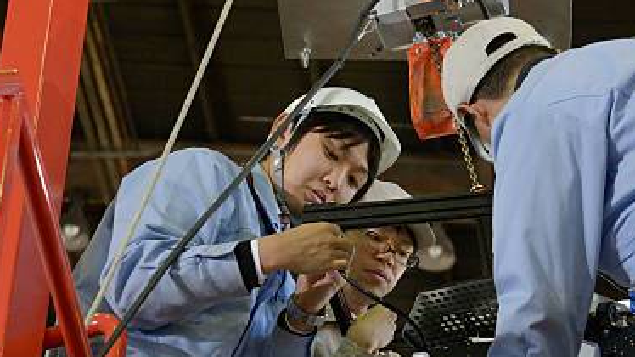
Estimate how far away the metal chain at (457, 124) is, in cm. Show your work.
Endpoints: (437, 38), (471, 192)
True size ≈ 37.8 cm
Size in the image = sqrt((471 - 437)^2 + (192 - 38)^2) = 158 px
Focal length ≈ 1410 px
Distance = focal length * true size / size in the image = 1410 * 37.8 / 158 = 337.3 cm
